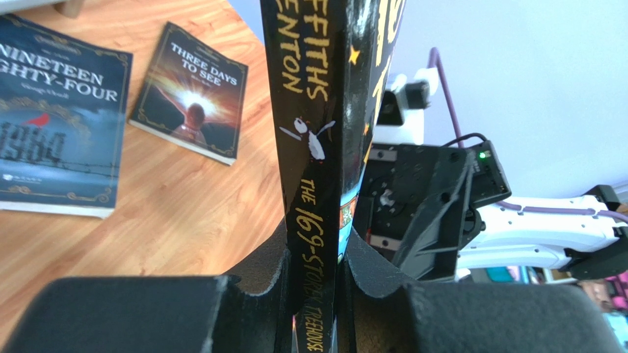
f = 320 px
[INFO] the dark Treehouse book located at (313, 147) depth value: 7.2 cm
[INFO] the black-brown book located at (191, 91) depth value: 47.3 cm
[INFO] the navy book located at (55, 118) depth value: 31.6 cm
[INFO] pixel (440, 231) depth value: 23.7 cm
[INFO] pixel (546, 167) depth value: 66.3 cm
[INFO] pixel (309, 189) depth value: 8.0 cm
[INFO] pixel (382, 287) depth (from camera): 6.9 cm
